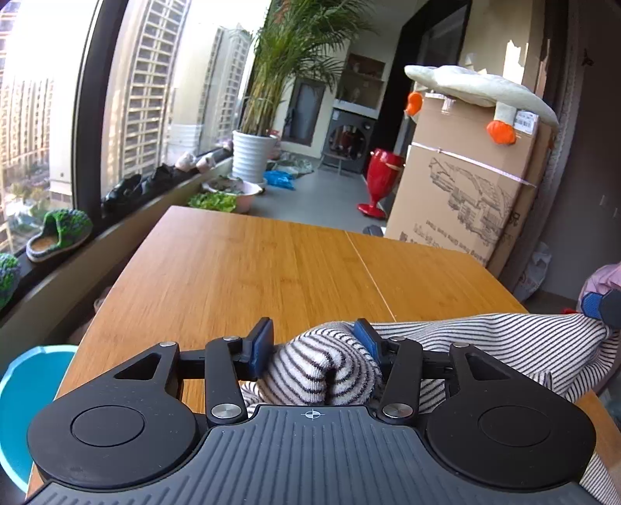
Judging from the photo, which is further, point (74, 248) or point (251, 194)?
point (251, 194)

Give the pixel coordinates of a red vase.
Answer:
[380,175]

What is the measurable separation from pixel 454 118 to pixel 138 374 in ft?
3.39

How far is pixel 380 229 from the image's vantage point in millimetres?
1801

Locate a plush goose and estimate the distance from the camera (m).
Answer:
[477,89], 0.618 m

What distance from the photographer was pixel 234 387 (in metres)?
0.07

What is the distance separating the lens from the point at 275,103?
6.224ft

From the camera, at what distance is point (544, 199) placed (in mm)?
1053

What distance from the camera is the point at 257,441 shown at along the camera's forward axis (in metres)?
0.05

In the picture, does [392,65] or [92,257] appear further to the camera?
[392,65]

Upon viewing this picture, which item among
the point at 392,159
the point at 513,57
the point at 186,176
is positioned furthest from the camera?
the point at 392,159

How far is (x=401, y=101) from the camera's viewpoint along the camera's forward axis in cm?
343.7

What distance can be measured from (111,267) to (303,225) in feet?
2.69

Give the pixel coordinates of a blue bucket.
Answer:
[19, 407]

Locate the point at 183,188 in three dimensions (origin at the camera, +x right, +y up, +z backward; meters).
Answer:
(-0.673, 0.356, -1.391)

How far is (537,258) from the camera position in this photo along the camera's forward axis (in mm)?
1279

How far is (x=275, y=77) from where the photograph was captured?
5.888ft

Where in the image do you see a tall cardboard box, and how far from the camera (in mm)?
[465,186], 798 mm

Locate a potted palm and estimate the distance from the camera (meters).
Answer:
(252, 155), 1.932 meters

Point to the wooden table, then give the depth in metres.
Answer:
(252, 264), 0.307 metres

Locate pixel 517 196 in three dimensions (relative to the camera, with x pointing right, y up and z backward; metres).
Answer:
(0.580, 0.169, -0.658)

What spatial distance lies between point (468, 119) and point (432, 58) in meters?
3.18

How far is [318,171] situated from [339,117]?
3.185 ft
